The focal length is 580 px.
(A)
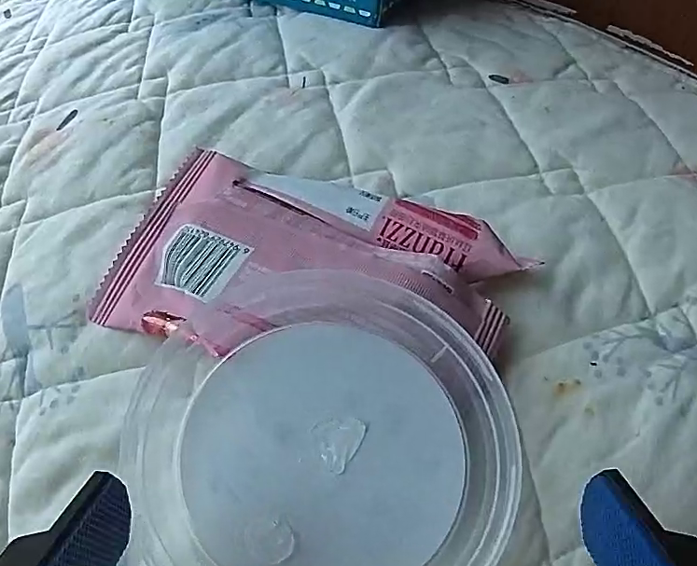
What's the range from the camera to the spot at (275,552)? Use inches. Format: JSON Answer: {"value_in": 5.4}
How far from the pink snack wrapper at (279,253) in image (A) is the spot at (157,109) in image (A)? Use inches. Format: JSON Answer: {"value_in": 5.0}
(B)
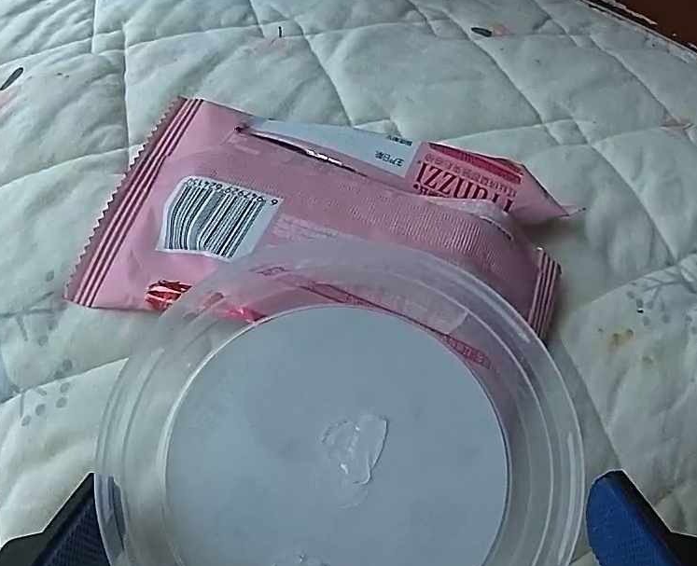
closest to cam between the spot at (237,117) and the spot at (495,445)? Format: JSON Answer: {"value": "spot at (495,445)"}
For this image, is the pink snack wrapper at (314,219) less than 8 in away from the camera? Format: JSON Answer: {"value": true}
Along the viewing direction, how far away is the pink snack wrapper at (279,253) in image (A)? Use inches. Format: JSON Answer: {"value_in": 6.7}
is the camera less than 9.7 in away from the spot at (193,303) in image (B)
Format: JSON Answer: {"value": true}
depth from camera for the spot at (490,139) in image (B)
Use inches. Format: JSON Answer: {"value_in": 8.0}
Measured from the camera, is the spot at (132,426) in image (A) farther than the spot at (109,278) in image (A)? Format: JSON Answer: {"value": false}
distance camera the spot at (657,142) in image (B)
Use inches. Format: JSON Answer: {"value_in": 8.6}
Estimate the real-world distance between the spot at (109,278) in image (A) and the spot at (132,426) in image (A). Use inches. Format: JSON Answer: {"value_in": 2.3}
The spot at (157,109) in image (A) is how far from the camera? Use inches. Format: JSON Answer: {"value_in": 9.9}
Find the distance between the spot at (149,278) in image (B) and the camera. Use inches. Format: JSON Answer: {"value_in": 5.5}
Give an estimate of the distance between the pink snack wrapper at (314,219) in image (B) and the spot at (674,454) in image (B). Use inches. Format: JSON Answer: {"value_in": 4.7}
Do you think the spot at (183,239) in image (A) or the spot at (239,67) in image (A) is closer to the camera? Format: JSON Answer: {"value": "spot at (183,239) in image (A)"}
